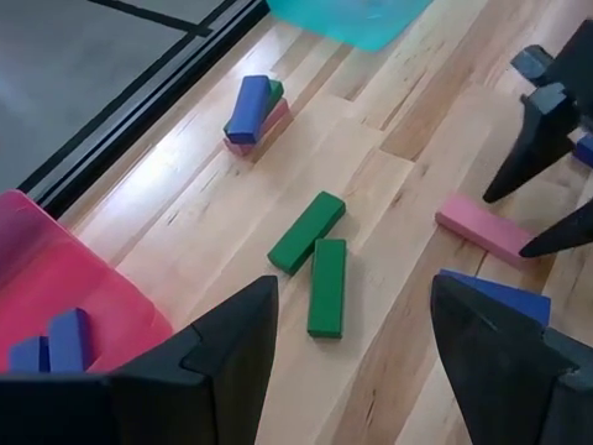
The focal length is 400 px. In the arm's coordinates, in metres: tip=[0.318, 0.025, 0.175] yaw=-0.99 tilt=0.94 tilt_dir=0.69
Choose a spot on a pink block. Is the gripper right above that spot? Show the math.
Pink block: at (483, 231)
Spot straight below the gripper: (379, 406)
Gap right in the image ≈ 0.088 m
Gap up in the image ≈ 0.117 m
Image right, in the arm's axes = (cos(yaw), sin(yaw)) = (cos(-0.99), sin(-0.99)) = (0.549, -0.836)
Image up, in the arm's axes = (-sin(yaw), cos(yaw)) = (0.836, 0.549)
Move = gap right × image right + gap up × image up = 0.088 × (0.549, -0.836) + 0.117 × (0.836, 0.549) = (0.146, -0.009) m
Goal = tip + move = (0.318, 0.025) + (0.146, -0.009) = (0.464, 0.016) m
Distance to move = √(0.146² + (-0.009)²) = 0.146 m
Lined up (within 0.02 m)? 0.146 ≥ 0.02, so no
